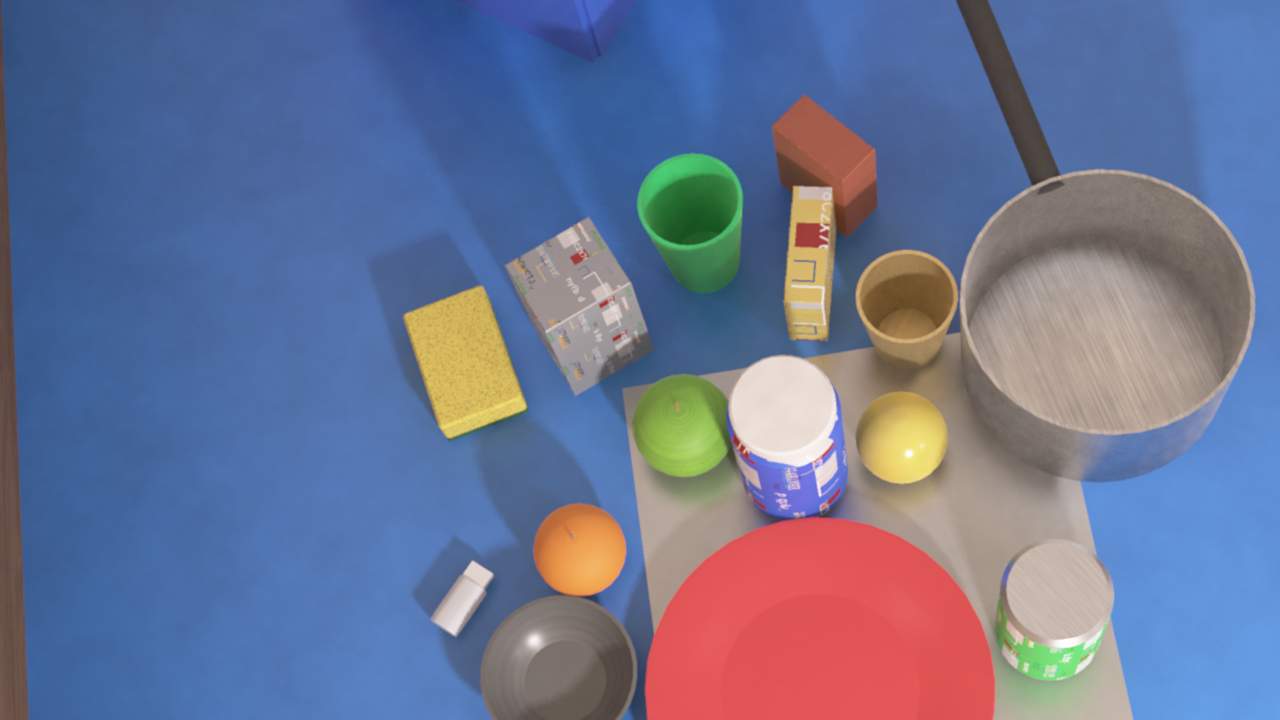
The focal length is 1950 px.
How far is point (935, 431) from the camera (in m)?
1.399
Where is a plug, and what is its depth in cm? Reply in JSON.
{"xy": [462, 599], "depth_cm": 144.0}
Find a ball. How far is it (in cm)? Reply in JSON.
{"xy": [901, 437], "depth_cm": 139.1}
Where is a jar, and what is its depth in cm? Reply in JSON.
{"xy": [788, 437], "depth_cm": 130.8}
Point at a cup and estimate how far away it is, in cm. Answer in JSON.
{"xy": [694, 216], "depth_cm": 151.8}
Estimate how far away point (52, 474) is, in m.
1.541
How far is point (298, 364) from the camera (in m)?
1.548
